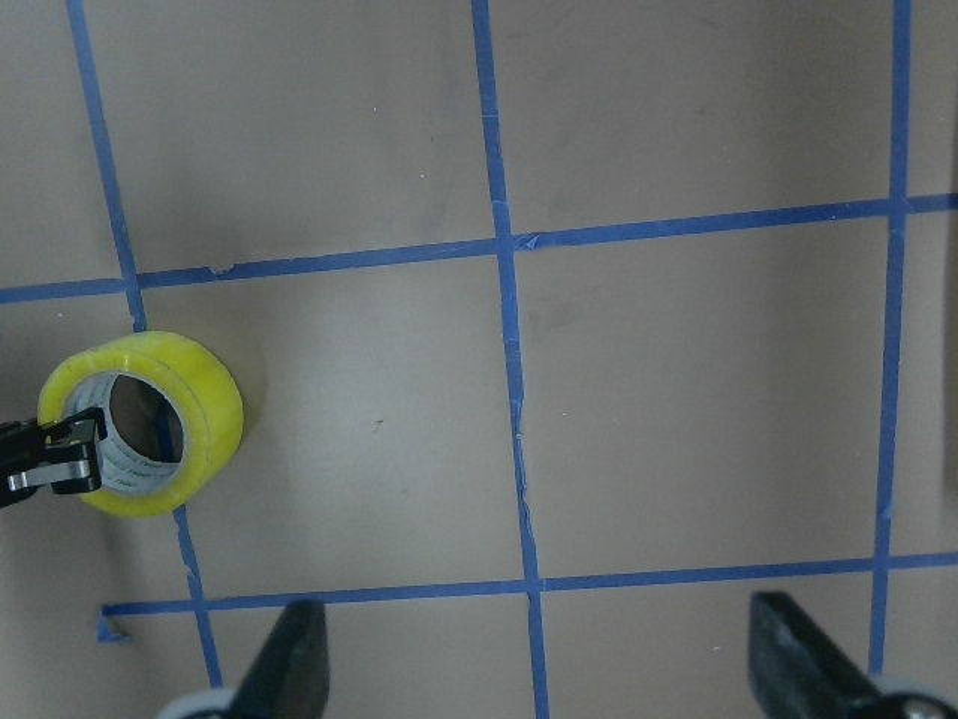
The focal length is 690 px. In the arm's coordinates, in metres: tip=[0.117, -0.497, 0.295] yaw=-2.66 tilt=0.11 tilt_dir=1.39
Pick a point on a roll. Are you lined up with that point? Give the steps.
Roll: pixel (141, 486)
Going straight down, the gripper lands at: (533, 365)
Offset right in the picture ≈ -0.252 m
Offset up in the picture ≈ -0.070 m
Picture right, in the arm's axes = (cos(yaw), sin(yaw)) = (cos(-2.66), sin(-2.66)) = (-0.886, -0.463)
Picture up, in the arm's axes = (-sin(yaw), cos(yaw)) = (0.463, -0.886)
Move = offset right × picture right + offset up × picture up = -0.252 × (-0.886, -0.463) + (-0.070) × (0.463, -0.886) = (0.191, 0.179) m
Goal = tip + move = (0.117, -0.497) + (0.191, 0.179) = (0.308, -0.318) m
Length of the move = √(0.191² + 0.179²) = 0.262 m
Lined up (within 0.02 m)? 0.262 ≥ 0.02, so no
